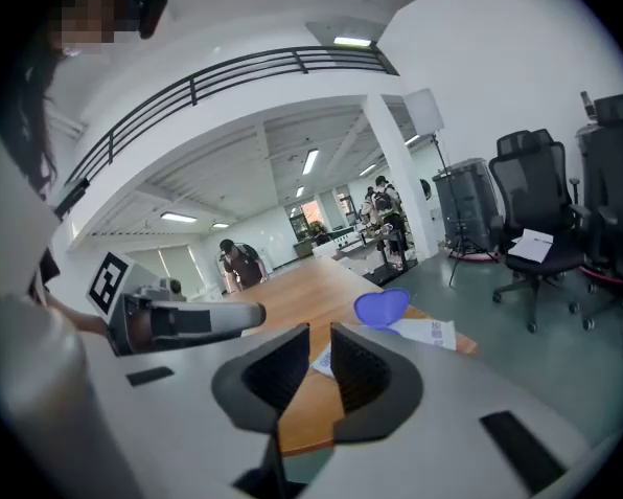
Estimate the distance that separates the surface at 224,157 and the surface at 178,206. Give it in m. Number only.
1.84

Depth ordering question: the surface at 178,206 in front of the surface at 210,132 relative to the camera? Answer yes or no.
no

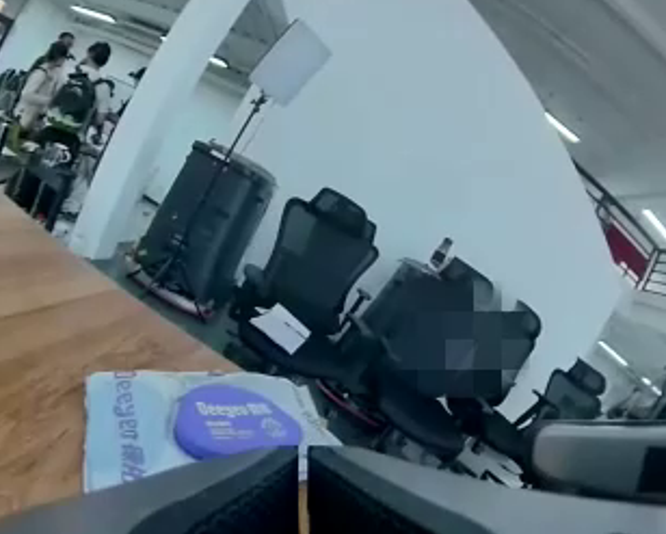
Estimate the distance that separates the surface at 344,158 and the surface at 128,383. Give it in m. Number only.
2.46

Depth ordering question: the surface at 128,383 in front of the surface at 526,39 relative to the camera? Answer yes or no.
yes

